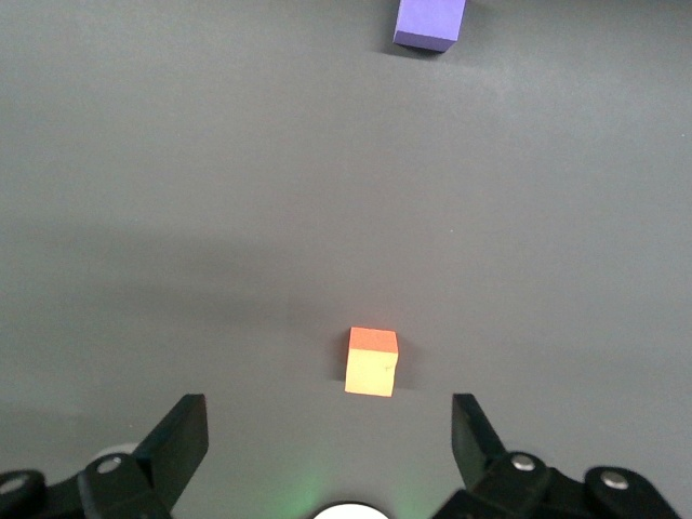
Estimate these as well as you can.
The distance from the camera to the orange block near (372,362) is 51.6 centimetres.
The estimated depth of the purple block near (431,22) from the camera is 41.0 centimetres.
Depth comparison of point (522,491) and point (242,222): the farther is point (242,222).
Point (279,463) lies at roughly 63.6 centimetres from the camera.
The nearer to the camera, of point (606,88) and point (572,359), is point (606,88).
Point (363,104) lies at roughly 48.9 centimetres from the camera.
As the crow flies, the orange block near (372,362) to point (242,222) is 24.1 centimetres.
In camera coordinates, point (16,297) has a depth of 57.4 centimetres.
